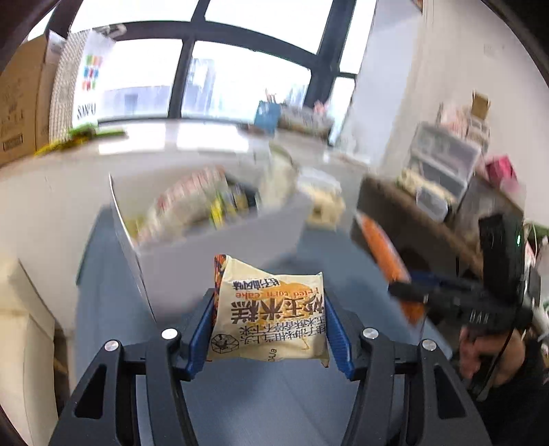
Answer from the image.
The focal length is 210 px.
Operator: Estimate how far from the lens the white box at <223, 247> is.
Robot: ~243 millimetres
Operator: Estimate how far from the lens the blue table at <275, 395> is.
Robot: ~186 millimetres
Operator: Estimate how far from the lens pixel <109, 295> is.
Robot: ~223 millimetres
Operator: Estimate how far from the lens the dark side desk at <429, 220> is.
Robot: ~530 millimetres
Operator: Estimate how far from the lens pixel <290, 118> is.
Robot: ~784 millimetres
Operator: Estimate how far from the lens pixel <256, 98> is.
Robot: ~916 millimetres
